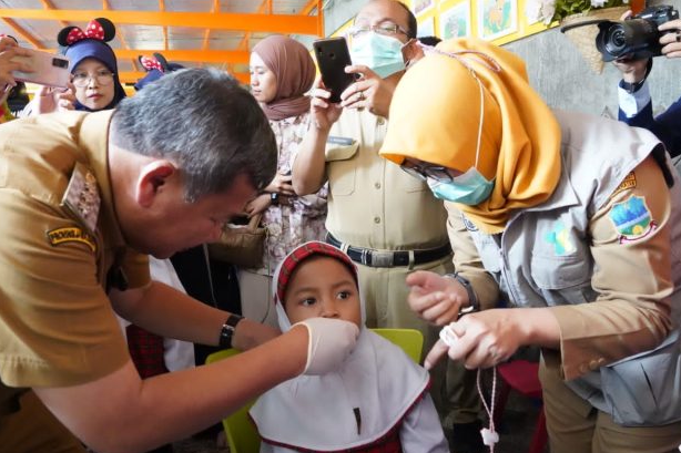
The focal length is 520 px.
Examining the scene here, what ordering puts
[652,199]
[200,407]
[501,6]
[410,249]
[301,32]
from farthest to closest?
[301,32]
[501,6]
[410,249]
[652,199]
[200,407]

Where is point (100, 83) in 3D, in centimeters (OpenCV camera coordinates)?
(-128, -76, 268)

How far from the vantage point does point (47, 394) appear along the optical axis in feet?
2.73

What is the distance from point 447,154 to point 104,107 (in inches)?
85.5

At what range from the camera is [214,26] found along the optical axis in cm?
883

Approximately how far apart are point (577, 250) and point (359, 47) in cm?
127

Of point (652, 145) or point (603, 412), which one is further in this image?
point (603, 412)

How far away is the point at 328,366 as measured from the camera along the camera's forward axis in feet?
3.91

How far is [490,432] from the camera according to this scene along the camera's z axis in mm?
1190

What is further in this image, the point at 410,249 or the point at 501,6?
the point at 501,6

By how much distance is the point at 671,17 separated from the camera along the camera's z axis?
6.22 ft

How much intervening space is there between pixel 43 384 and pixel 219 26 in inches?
354

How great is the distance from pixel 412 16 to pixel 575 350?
1.66 meters

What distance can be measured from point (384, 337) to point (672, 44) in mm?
1395

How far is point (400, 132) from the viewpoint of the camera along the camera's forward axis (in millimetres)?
1206

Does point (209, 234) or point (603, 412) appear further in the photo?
point (603, 412)

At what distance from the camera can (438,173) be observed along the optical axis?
1.22 meters

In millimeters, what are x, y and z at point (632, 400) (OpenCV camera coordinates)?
(686, 408, 1272)

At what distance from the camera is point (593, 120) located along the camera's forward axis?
4.09 feet

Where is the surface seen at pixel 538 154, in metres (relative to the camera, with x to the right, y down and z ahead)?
(0.44, -0.16, 1.18)

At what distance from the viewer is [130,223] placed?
3.34 feet

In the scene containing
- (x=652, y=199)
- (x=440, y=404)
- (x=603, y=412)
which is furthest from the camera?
(x=440, y=404)

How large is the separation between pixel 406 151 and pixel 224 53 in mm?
13122
